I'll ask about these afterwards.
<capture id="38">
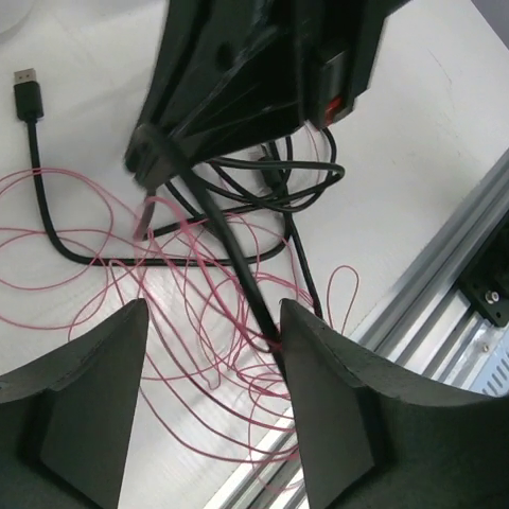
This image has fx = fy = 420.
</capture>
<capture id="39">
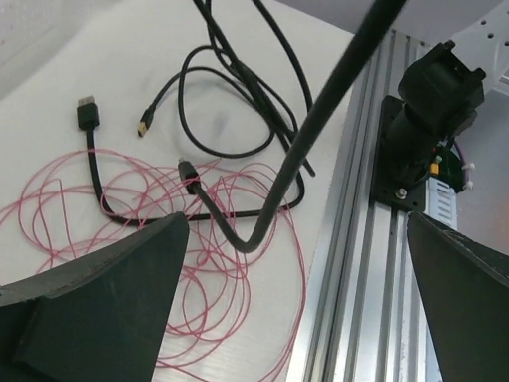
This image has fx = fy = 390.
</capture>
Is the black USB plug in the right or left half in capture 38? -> left
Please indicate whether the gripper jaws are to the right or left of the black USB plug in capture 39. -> right
